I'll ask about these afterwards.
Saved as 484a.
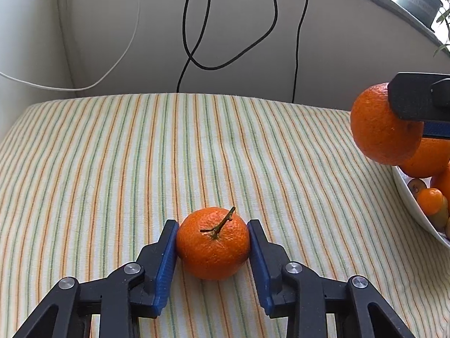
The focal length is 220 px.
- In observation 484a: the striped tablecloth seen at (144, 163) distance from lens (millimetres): 156
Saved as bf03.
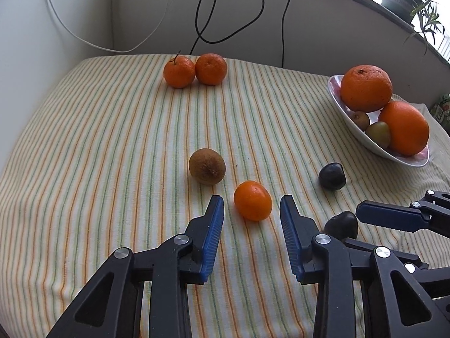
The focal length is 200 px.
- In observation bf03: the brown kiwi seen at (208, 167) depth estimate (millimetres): 134
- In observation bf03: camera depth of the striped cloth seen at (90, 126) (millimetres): 149
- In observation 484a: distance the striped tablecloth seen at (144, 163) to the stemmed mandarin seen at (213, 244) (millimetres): 88
